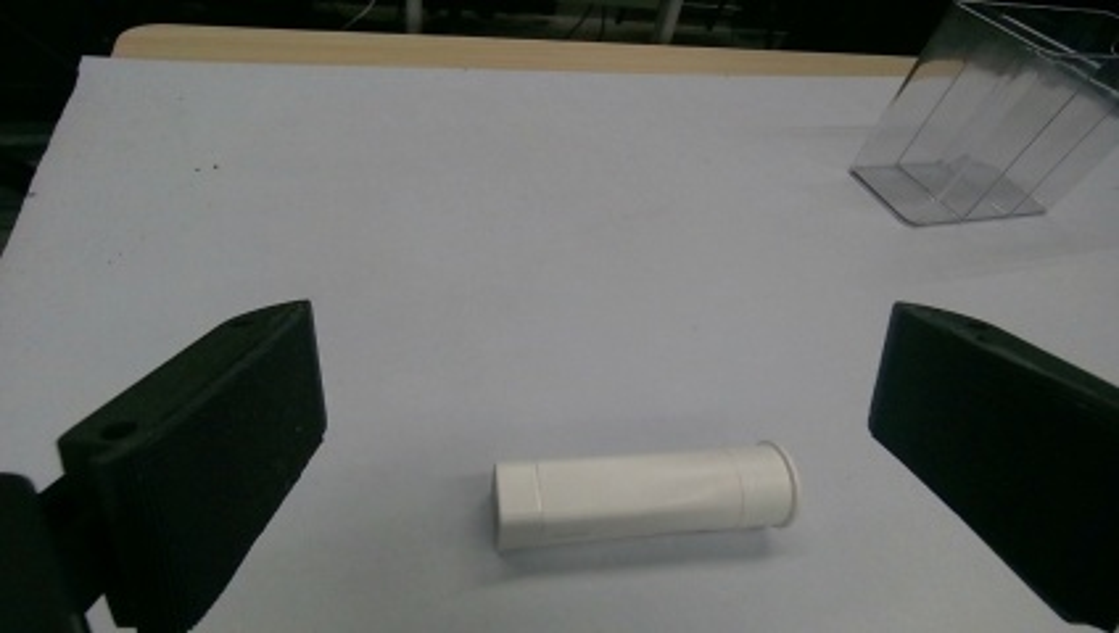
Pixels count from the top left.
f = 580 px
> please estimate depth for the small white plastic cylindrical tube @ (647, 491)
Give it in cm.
16.4
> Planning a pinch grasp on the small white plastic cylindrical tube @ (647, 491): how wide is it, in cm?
2.3
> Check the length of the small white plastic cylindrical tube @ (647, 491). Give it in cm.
9.0
